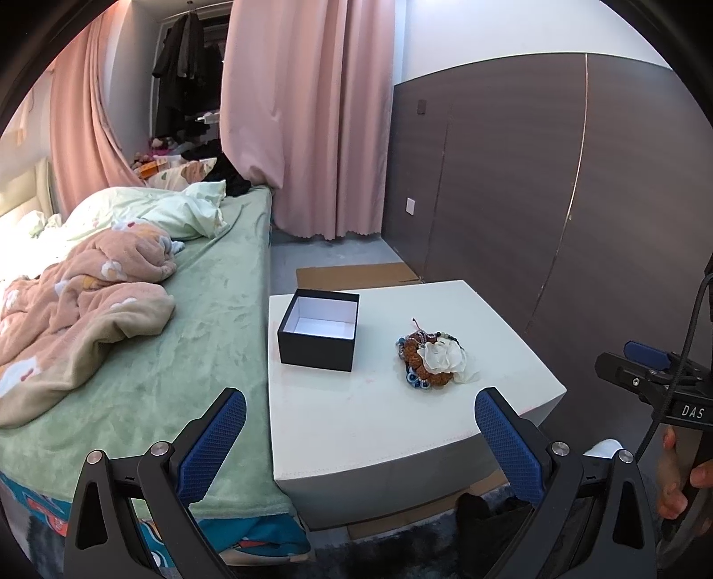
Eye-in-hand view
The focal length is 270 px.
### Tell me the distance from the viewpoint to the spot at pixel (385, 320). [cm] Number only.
48.1

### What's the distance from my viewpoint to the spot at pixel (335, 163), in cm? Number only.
153.5

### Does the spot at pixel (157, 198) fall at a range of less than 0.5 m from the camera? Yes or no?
no

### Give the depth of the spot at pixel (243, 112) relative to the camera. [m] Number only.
1.148

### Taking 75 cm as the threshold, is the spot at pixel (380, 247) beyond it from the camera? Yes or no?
yes

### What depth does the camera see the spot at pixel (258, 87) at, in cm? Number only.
110.9

